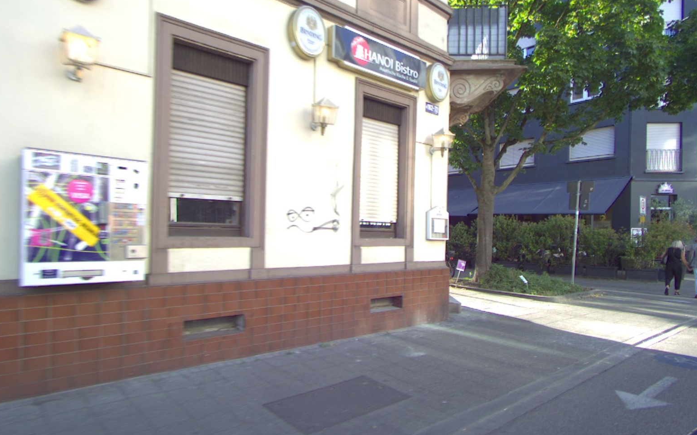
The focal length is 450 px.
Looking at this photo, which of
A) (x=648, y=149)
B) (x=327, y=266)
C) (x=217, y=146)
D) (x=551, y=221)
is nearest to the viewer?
(x=217, y=146)

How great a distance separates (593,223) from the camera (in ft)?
71.9

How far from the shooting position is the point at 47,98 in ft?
12.3

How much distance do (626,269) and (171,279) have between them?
18392 millimetres

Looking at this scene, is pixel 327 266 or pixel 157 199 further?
pixel 327 266

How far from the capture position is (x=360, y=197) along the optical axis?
6308 millimetres

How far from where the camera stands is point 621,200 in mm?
20848

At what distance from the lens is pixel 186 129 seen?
472 centimetres

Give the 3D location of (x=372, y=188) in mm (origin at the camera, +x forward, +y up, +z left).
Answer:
(6666, 408, -344)

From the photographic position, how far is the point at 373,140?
6.71 m

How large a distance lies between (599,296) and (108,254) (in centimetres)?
1156

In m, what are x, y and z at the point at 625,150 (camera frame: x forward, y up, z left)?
(20.90, 2.88, -12.28)

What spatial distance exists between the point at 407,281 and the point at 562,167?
62.1 ft

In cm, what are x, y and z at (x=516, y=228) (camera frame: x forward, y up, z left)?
(2040, -49, -741)

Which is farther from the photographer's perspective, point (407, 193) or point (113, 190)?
point (407, 193)

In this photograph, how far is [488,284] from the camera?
1202 centimetres

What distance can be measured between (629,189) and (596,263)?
16.1ft

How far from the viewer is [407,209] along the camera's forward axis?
7.00m

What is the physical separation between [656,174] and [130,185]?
898 inches

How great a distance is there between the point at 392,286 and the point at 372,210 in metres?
1.11

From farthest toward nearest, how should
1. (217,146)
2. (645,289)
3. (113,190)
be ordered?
(645,289), (217,146), (113,190)

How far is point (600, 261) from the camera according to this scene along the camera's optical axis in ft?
59.0

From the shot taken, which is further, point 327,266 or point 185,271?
point 327,266
